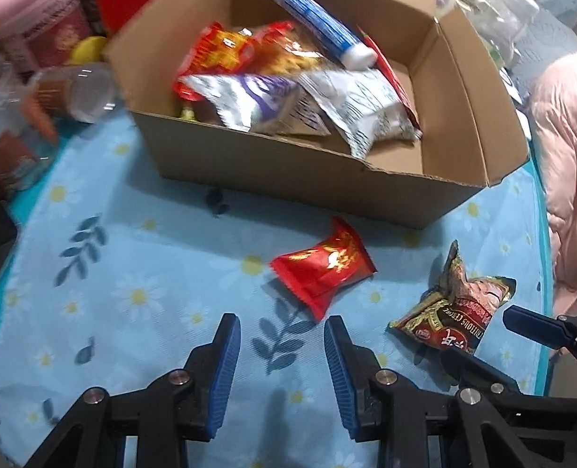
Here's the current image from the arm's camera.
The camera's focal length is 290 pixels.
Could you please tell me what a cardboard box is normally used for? It is normally used for storing, packing or carrying things.
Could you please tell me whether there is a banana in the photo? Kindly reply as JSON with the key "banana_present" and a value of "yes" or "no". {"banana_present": "no"}
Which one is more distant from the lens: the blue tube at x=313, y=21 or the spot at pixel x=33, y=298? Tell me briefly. The blue tube at x=313, y=21, I'd say.
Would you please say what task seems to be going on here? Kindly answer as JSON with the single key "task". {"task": "picking up small wrapped items and putting them in a box"}
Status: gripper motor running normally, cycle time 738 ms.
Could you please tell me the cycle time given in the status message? The cycle time given is 738 ms.
